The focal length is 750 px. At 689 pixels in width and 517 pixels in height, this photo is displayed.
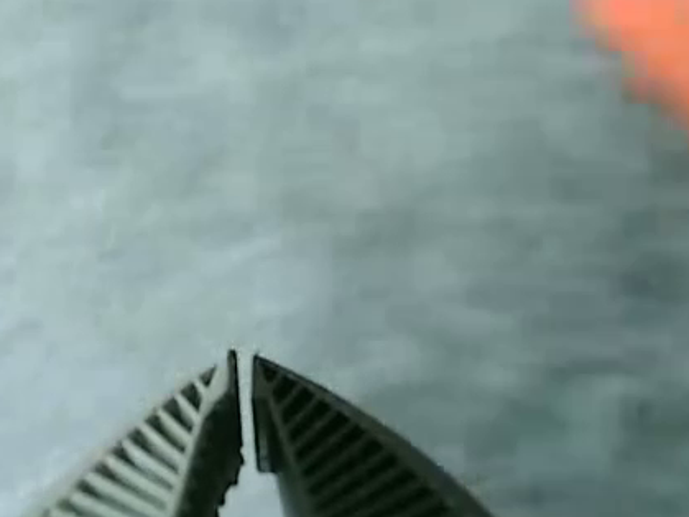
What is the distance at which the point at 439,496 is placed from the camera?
0.093m

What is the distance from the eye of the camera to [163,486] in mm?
94

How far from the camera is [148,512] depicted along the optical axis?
90 millimetres

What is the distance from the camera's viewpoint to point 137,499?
0.300 ft

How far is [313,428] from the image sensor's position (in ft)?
0.351
